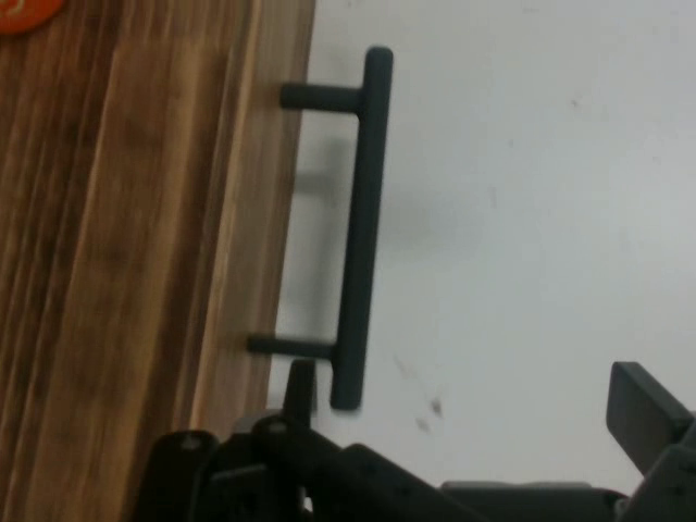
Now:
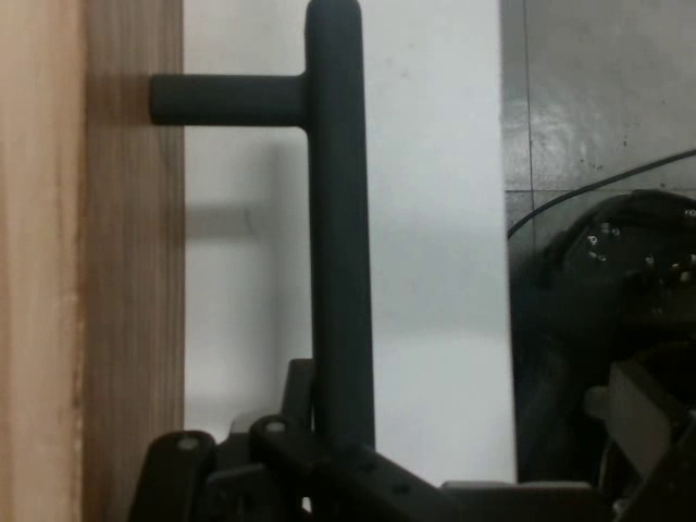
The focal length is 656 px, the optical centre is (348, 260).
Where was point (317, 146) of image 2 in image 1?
moved
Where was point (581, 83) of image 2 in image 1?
out of view
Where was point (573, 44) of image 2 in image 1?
out of view
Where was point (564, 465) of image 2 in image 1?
out of view
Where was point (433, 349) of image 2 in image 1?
out of view
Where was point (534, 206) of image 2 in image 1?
out of view
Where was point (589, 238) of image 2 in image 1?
out of view
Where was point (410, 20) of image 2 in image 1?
out of view
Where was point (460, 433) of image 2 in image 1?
out of view
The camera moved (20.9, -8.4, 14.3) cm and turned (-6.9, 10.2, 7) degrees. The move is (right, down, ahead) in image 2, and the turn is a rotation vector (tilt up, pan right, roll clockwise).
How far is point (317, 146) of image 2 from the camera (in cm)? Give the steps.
In image 1: it moved, so can't triangulate
Estimated depth ~ 14.1 cm
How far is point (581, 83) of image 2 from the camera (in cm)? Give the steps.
In image 1: out of view, so can't triangulate
Estimated depth ~ 88.4 cm
